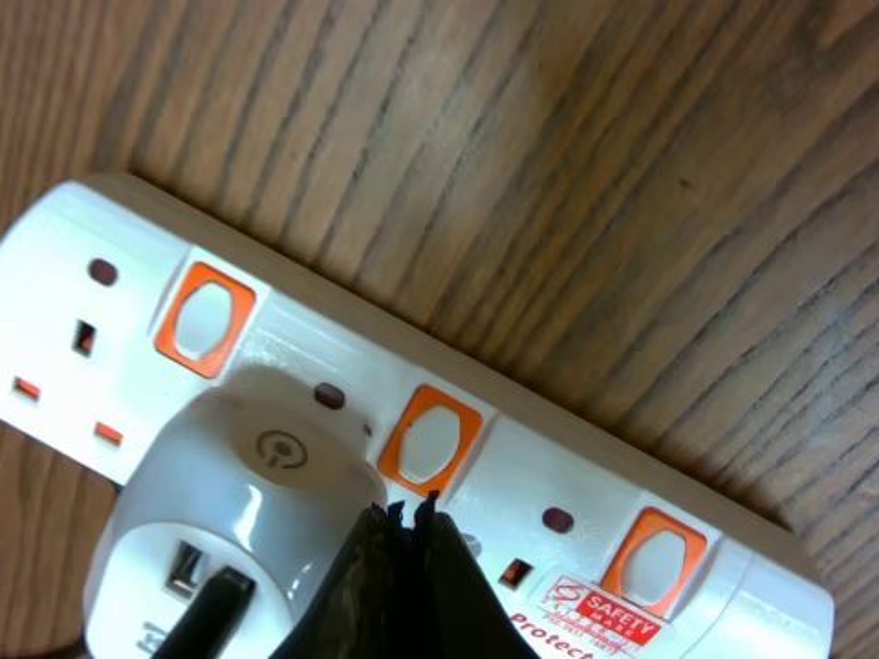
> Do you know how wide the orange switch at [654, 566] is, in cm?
1.6 cm
